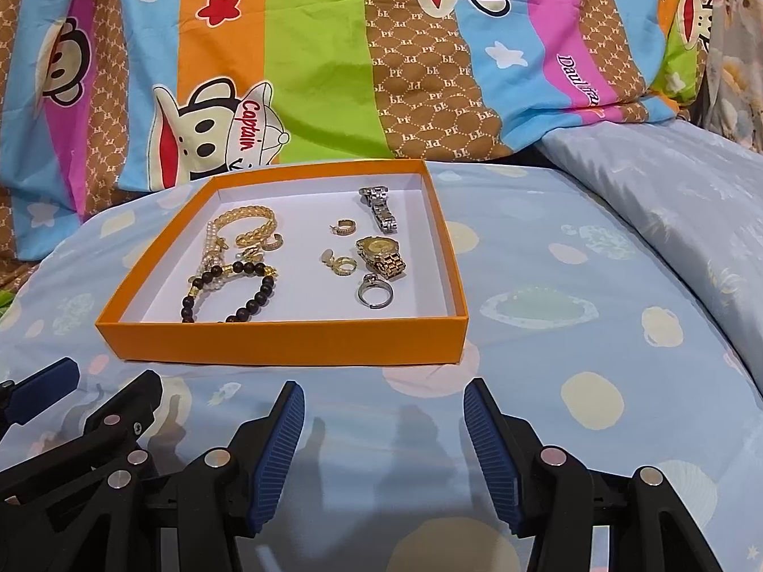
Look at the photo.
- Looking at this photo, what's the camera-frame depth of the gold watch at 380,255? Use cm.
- Somewhere near 22 centimetres.
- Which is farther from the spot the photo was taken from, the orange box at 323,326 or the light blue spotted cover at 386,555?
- I'd go with the orange box.
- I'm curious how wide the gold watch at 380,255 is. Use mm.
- I'd say 22 millimetres.
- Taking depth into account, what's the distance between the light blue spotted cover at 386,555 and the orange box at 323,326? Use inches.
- Estimated: 4 inches.
